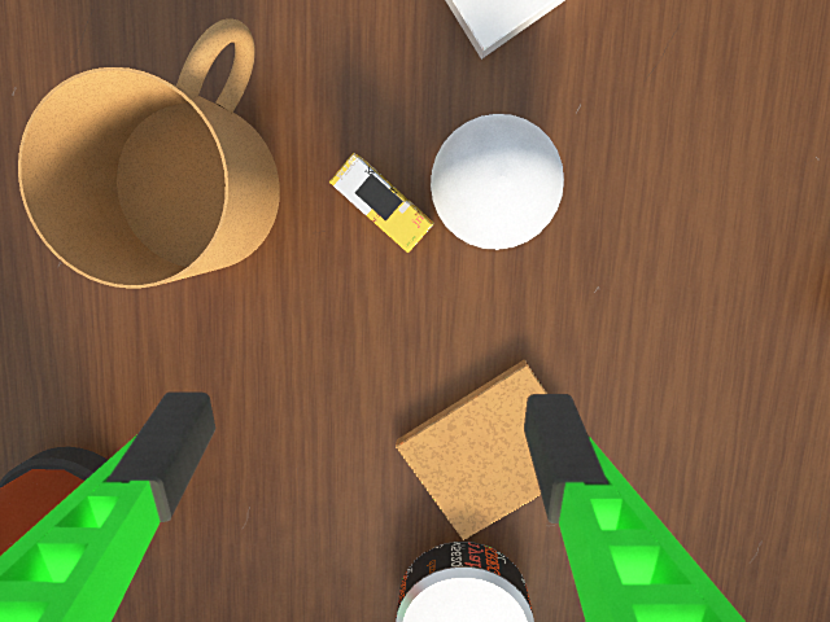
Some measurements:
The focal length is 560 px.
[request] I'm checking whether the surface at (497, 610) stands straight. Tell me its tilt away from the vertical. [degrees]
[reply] 90°
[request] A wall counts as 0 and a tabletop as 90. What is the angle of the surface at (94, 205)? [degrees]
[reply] 0°
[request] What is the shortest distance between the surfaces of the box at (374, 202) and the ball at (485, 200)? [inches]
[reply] 0.2 in
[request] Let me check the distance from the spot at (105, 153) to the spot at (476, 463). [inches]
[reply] 11.1 in
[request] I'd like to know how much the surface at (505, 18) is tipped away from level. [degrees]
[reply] 0°
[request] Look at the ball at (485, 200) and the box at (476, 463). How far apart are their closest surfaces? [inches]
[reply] 2.9 in
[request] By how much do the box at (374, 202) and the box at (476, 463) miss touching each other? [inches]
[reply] 3.7 in
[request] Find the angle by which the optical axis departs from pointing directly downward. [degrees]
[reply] 11°
